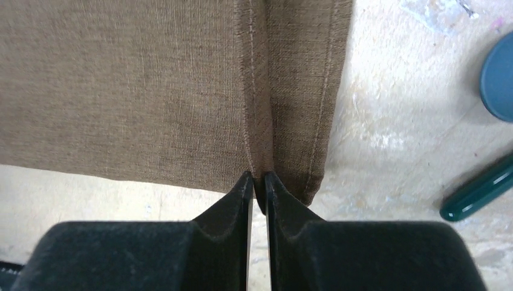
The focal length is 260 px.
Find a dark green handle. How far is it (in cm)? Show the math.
Pixel: (492, 183)
Opposite edges: (473, 180), (488, 202)
Size in pixels = √((488 - 473)² + (202 - 180)²) = 27 px
Real size ≈ 1.4 cm
Distance = focal length × real size / size in pixels = 260 × 1.4 / 27 = 13.5 cm
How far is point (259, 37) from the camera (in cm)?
13.3
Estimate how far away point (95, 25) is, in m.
0.154
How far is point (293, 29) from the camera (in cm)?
13.6
